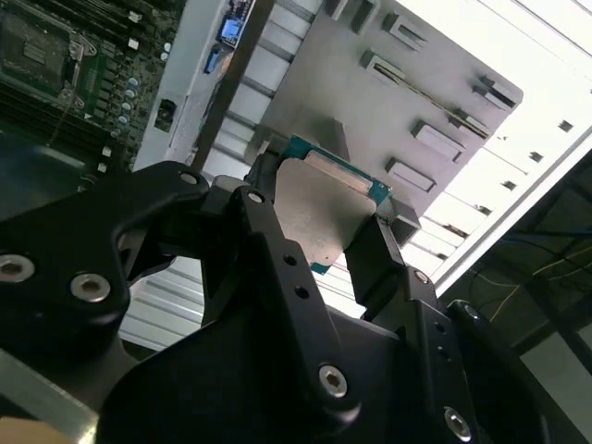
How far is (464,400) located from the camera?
0.074 m

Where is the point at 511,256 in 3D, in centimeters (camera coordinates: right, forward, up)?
(87.5, 146.2, -14.7)

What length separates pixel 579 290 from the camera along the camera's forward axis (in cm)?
156.5

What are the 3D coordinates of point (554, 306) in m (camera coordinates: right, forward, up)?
(0.998, 1.391, -0.332)

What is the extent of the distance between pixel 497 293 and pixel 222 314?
178.9cm

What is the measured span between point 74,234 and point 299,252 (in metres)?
0.049

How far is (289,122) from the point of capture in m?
0.384

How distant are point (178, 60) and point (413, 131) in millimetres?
261

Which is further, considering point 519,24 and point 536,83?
point 536,83

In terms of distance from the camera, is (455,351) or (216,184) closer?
(455,351)

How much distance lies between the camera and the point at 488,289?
159.0cm

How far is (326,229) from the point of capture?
15.0 centimetres

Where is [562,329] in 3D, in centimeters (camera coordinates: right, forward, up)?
(96.5, 130.2, -39.5)

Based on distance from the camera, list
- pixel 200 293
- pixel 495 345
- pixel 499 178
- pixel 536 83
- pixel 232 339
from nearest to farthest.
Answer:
pixel 232 339 → pixel 495 345 → pixel 536 83 → pixel 499 178 → pixel 200 293

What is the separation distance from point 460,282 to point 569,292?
1.577 feet

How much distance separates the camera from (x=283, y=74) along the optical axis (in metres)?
0.363

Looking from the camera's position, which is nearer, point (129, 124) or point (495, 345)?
point (495, 345)

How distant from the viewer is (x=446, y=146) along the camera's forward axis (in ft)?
1.251

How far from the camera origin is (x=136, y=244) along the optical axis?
0.086 meters

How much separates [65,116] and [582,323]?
1.593 metres

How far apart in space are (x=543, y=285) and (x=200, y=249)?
5.905 feet

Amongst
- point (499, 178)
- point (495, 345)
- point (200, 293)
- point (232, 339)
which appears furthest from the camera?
point (200, 293)

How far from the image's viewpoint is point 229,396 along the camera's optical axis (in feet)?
0.199
